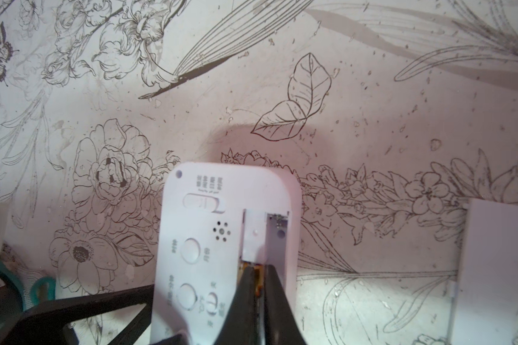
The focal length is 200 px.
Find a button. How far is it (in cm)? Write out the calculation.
Pixel: (191, 250)
Edge pixels: (183, 243), (198, 258)
Size in the image = sqrt((198 - 183)**2 + (258 - 243)**2) = 21 px
True size ~ 1.1 cm
Distance from the camera = focal length * true size / size in the image = 200 * 1.1 / 21 = 10.5 cm
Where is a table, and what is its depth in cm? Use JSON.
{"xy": [348, 81], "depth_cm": 13.3}
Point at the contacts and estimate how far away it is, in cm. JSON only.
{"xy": [278, 219], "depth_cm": 10.1}
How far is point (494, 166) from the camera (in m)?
0.107
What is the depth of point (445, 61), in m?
0.117
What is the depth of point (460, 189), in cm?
11.1
